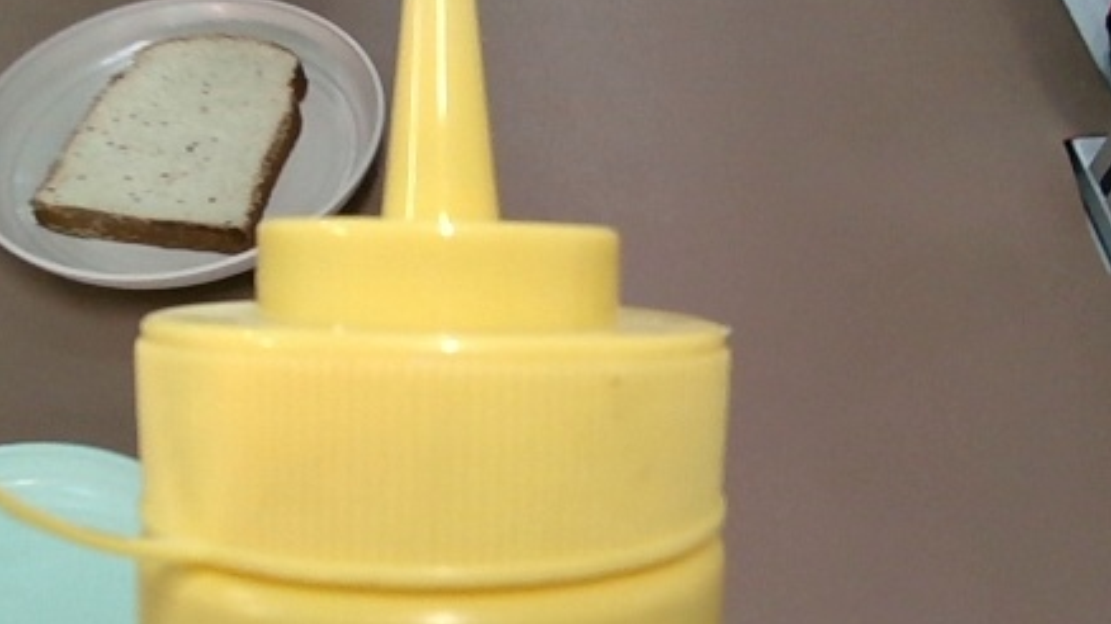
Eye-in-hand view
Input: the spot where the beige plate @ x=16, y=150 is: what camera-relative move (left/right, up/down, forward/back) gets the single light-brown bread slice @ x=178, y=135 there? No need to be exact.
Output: Left 8 centimeters, down 1 centimeter and back 0 centimeters.
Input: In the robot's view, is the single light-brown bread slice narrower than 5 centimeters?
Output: Nope.
